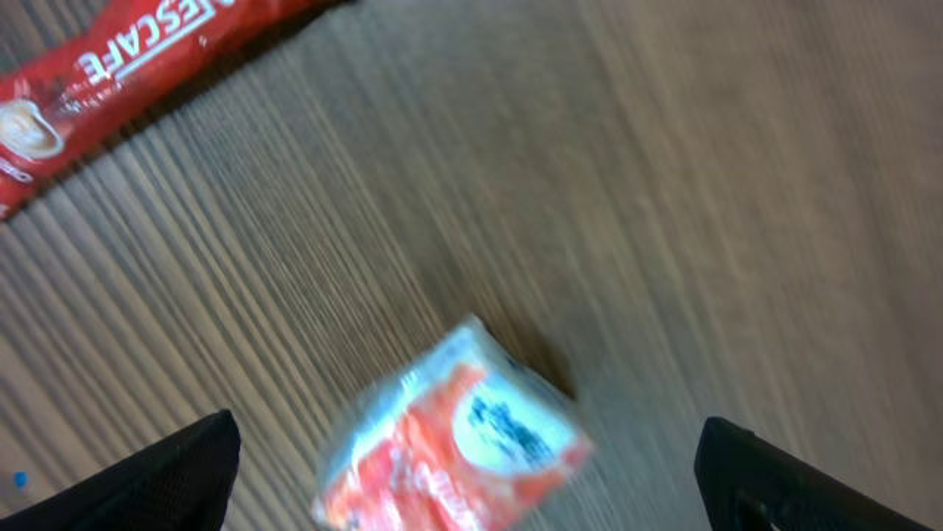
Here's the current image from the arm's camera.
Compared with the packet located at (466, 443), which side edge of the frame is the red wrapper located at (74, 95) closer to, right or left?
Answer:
Left
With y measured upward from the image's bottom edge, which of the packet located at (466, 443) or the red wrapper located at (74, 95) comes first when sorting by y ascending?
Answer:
The packet
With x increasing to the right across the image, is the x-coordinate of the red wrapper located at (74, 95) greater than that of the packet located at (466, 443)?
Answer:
No
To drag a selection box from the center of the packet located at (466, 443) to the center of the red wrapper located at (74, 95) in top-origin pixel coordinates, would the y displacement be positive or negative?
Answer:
Negative
